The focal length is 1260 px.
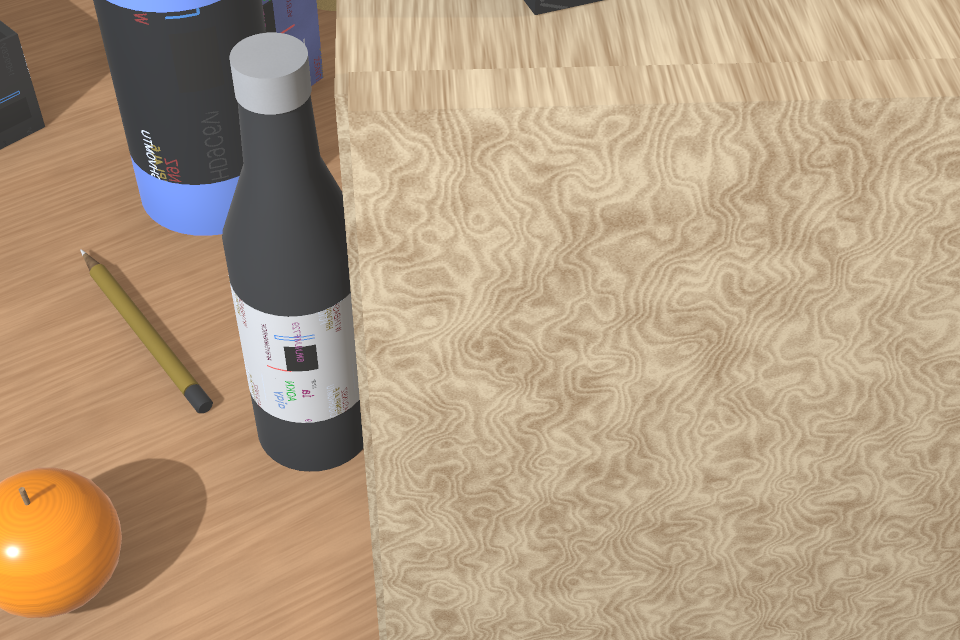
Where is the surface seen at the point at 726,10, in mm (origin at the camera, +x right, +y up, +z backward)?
(67, 85, -346)

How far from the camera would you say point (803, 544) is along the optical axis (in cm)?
47.4

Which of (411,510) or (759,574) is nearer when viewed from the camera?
(411,510)

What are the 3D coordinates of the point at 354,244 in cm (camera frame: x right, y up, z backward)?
(-3.5, 2.1, -35.7)

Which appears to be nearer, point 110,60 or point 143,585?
point 143,585

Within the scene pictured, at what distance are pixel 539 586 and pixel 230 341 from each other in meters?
0.279

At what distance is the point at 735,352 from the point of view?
0.389 metres

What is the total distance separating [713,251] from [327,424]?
0.299 metres

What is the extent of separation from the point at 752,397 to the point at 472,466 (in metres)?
0.095

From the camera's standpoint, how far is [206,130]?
2.281ft

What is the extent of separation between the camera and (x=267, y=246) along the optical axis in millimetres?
529

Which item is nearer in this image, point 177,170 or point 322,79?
point 177,170

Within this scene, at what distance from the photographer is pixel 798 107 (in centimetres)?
32.0

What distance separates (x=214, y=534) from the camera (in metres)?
0.610

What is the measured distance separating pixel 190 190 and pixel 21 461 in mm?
182

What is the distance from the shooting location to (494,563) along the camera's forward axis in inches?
18.51

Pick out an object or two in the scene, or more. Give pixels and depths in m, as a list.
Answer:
- pen (149,336): 0.683 m

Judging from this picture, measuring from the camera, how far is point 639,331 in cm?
37.9
